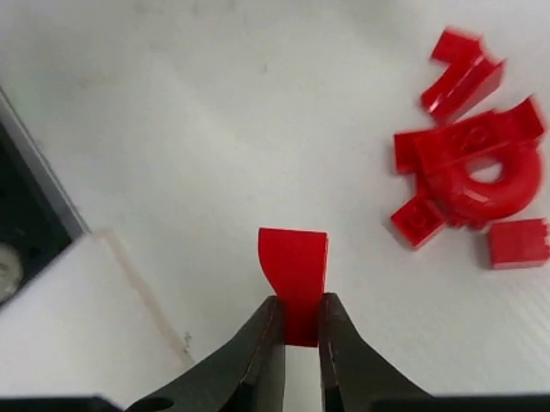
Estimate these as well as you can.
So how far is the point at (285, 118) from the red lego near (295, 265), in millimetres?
~117 mm
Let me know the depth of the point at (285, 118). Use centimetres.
Roughly 24.2 cm.
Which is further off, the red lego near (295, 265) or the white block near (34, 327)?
The white block is farther.
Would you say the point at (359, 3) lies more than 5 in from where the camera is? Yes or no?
yes
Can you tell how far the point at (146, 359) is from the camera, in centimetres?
It's about 22.8 cm away.
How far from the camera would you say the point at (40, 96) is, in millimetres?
Close to 292 mm.
